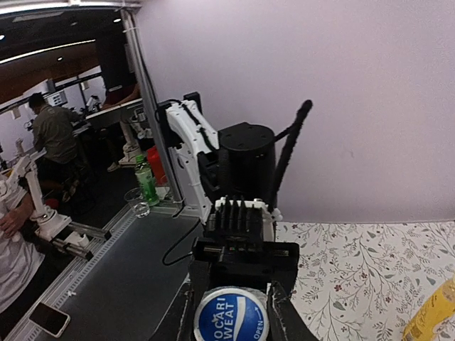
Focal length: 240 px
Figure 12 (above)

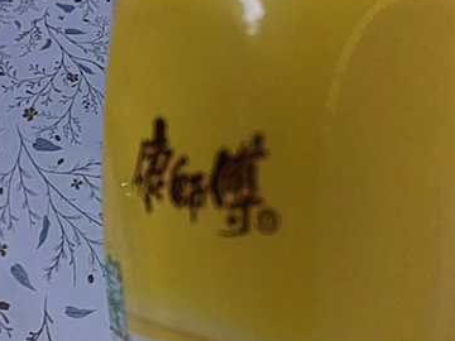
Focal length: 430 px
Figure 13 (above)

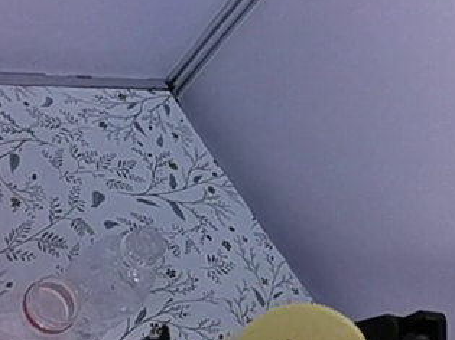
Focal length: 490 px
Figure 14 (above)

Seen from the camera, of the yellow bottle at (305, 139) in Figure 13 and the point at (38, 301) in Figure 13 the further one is the point at (38, 301) in Figure 13.
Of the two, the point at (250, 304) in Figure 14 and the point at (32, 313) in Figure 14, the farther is the point at (250, 304) in Figure 14.
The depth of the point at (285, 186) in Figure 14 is 85.5 centimetres.
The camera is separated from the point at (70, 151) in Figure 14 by 64.7 centimetres.
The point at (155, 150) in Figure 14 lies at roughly 76.9 centimetres from the camera.
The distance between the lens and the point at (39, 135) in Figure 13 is 44.3 centimetres.
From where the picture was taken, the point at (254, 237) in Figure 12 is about 15.2 centimetres away.
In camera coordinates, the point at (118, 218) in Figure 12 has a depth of 90.7 centimetres.
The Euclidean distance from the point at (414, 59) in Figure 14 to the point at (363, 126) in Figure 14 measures 13.3 centimetres.
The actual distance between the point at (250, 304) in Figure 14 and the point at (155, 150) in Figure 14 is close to 27.7 centimetres.
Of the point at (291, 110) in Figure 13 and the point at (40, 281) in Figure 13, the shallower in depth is the point at (291, 110) in Figure 13.
